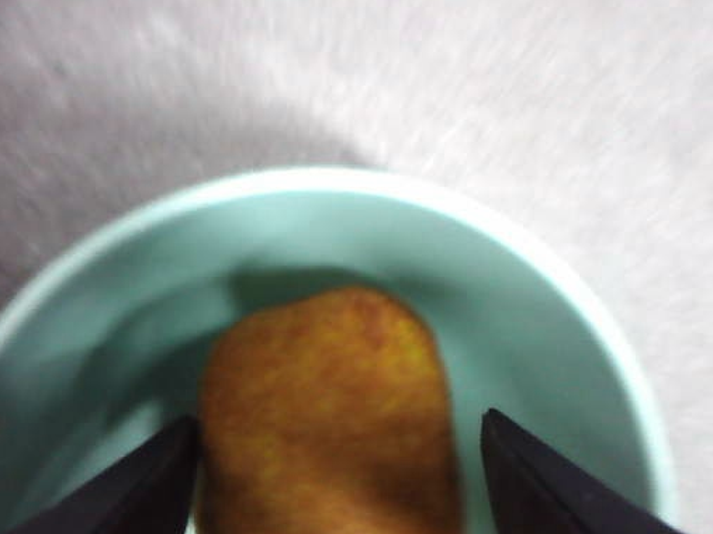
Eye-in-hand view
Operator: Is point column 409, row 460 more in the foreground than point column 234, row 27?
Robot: Yep
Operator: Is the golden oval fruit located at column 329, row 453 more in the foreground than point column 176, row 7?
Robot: Yep
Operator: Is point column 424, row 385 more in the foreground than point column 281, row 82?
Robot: Yep
